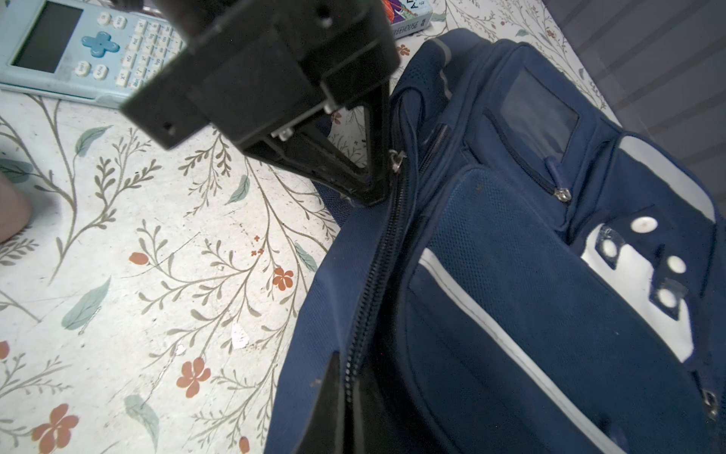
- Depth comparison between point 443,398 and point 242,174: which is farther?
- Point 242,174
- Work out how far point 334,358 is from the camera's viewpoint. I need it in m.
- 0.089 meters
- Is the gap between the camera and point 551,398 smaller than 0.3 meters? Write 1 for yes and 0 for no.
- 1
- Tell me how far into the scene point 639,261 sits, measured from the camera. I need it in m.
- 0.215 meters
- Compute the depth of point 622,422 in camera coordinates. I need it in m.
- 0.147 meters
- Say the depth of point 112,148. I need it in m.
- 0.181 meters
